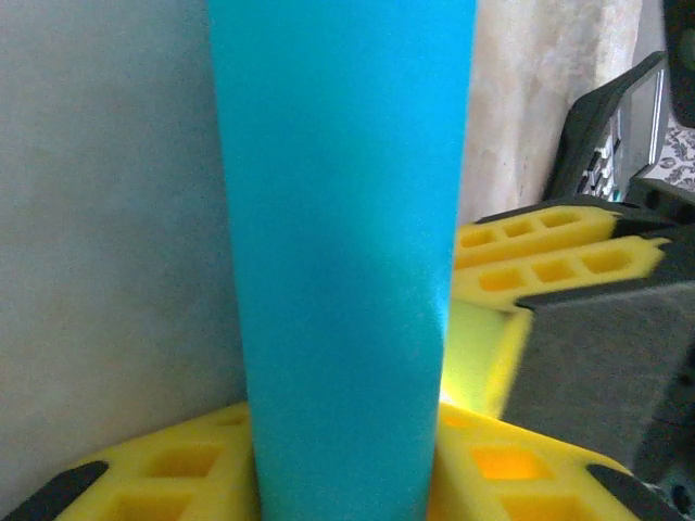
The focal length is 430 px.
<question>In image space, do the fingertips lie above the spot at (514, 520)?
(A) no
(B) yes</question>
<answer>(B)</answer>
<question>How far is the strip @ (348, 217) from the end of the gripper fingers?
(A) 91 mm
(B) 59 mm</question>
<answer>(B)</answer>
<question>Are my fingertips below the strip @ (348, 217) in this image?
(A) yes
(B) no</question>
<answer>(A)</answer>
